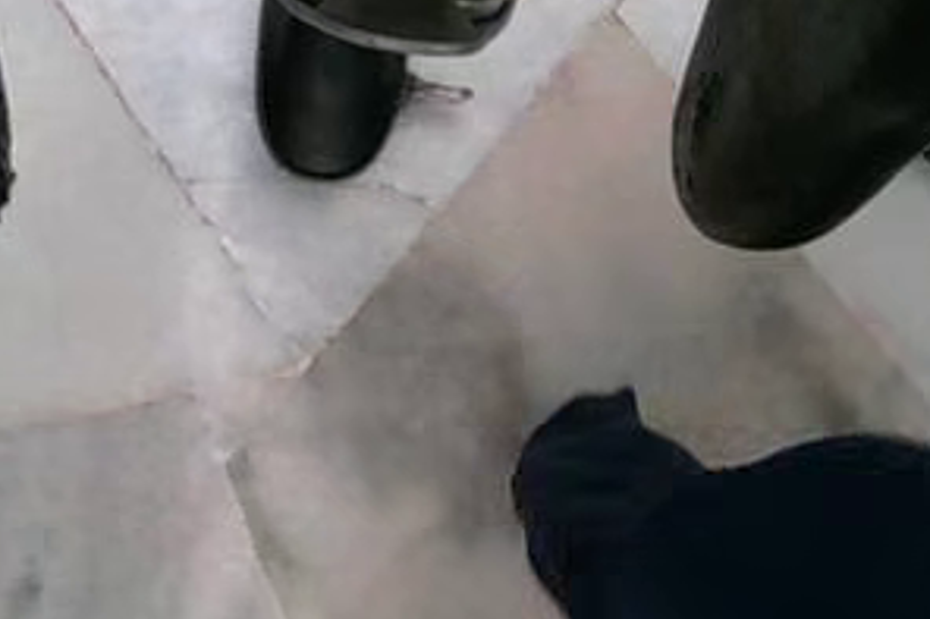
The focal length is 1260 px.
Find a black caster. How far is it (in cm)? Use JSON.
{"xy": [331, 98], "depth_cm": 57.7}
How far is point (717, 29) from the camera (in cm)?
10.1
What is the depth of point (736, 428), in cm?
62.2
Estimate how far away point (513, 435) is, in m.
0.618
